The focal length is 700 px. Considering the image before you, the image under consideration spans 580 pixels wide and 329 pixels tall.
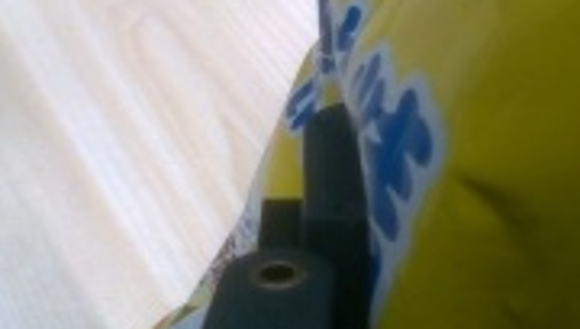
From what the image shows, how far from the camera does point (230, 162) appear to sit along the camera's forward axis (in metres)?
0.29

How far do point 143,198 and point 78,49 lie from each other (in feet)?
0.27

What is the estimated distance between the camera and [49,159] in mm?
251

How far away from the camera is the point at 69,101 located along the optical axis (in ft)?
0.90

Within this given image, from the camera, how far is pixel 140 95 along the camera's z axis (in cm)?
29.4

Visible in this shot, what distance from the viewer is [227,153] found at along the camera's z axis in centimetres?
29.1

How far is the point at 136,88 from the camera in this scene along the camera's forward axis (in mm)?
295

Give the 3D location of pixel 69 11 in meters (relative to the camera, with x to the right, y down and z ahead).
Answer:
(-0.098, -0.069, 0.312)

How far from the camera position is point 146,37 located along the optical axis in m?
0.32

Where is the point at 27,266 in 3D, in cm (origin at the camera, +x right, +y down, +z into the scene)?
(-8.0, 3.1, 21.9)

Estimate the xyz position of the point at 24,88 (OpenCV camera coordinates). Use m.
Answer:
(-0.101, -0.029, 0.269)

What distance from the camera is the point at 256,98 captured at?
32.4 centimetres

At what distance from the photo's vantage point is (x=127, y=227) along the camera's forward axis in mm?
245
